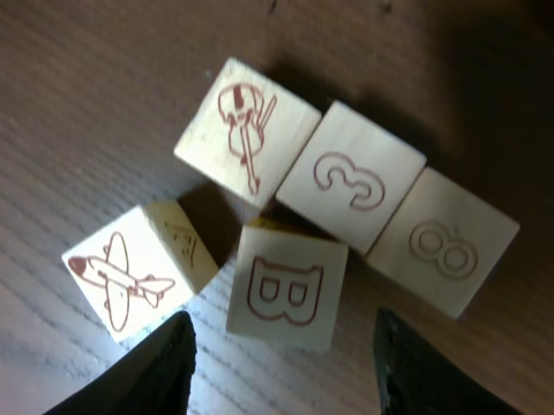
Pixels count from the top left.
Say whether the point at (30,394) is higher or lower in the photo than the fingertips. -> Lower.
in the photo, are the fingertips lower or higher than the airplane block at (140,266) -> Lower.
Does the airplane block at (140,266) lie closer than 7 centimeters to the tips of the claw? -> Yes.
